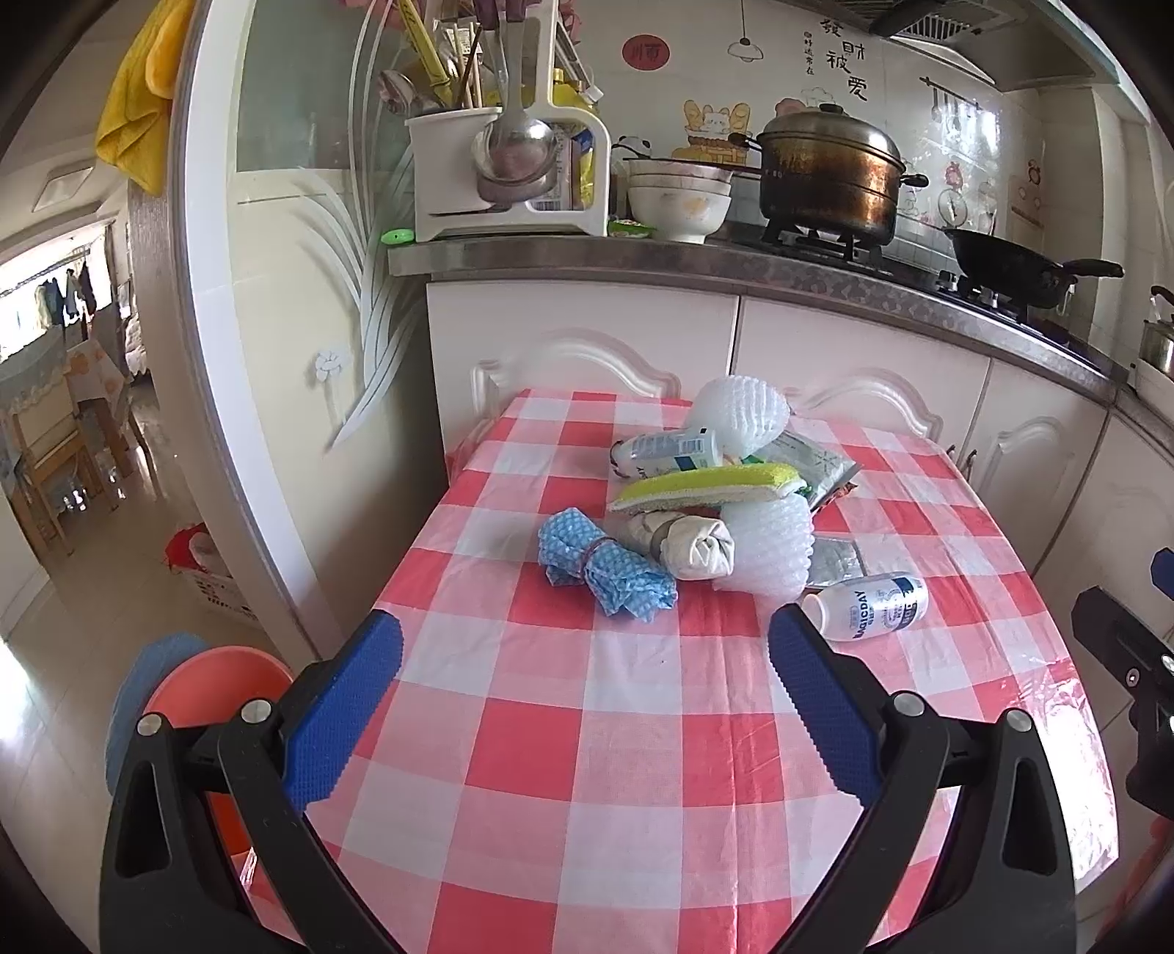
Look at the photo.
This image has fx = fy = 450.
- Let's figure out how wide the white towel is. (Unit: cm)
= 3.8
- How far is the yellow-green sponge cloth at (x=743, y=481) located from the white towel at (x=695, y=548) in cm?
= 5.5
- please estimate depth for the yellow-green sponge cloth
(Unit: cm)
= 27.0
